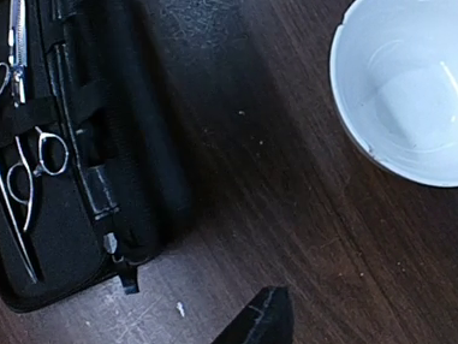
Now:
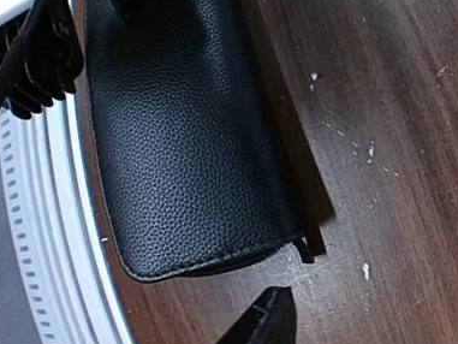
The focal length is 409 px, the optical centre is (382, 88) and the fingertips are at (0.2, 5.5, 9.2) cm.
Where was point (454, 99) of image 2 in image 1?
[218, 151]
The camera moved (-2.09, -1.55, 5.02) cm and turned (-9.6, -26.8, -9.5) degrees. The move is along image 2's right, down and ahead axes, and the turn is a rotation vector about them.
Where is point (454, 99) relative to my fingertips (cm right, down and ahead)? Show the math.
In image 1: (218, 151)
Lens distortion: too large to triangulate
Depth ≈ 19.9 cm
Right of the camera = (x - centre x) · depth / focal length = (454 - 382) · 19.9 / 409 = 3.5 cm
Down from the camera = (y - centre y) · depth / focal length = (99 - 88) · 19.9 / 409 = 0.5 cm
Offset = (right, down, depth) - fingertips = (3.5, 0.5, 19.9) - (0.2, 5.5, 9.2) = (3.3, -5.0, 10.7) cm
Between the fingers? no
